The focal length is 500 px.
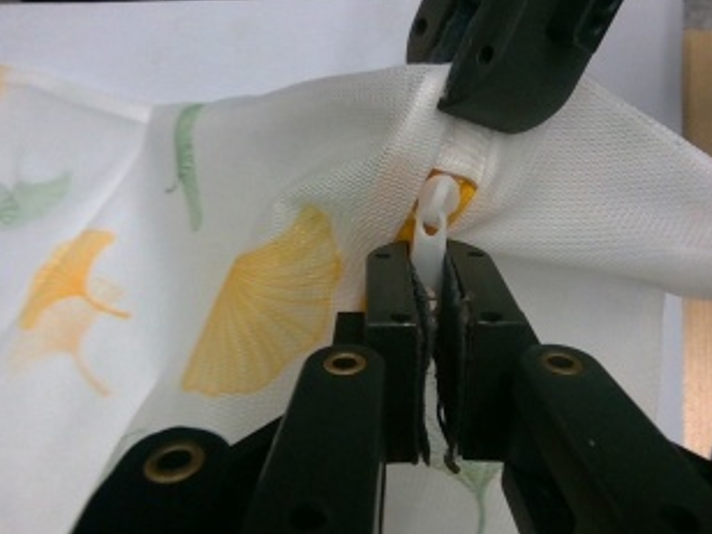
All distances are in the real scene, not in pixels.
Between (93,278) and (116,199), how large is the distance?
46mm

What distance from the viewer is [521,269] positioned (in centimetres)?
18.4

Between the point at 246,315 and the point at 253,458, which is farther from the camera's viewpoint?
the point at 246,315

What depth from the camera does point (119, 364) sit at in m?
0.218

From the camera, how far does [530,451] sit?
7.0 centimetres

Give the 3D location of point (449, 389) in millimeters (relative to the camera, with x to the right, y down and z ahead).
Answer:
(16, 21, 86)

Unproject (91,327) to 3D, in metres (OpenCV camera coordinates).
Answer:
(-0.119, 0.027, 0.230)

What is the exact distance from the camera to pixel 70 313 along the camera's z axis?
23.7cm

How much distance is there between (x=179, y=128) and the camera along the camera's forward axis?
28.0 cm

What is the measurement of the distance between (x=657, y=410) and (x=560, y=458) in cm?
13.5

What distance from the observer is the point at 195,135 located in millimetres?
275

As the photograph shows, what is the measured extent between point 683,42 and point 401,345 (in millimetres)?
242

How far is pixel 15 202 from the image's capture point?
11.08 inches

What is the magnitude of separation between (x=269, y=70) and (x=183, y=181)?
0.271 ft

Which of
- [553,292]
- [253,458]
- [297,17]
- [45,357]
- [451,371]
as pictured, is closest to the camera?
[253,458]

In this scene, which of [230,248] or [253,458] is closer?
[253,458]

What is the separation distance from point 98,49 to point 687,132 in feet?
1.148

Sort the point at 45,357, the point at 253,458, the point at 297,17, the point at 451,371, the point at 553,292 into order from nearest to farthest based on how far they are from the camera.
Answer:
1. the point at 253,458
2. the point at 451,371
3. the point at 553,292
4. the point at 45,357
5. the point at 297,17

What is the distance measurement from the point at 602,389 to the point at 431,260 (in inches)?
2.02

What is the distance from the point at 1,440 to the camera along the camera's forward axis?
8.41 inches

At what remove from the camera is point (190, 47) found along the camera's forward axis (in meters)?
0.313

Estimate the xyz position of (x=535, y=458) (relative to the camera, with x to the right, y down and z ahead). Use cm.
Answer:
(2.5, 2.7, 6.8)

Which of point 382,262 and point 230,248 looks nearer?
point 382,262
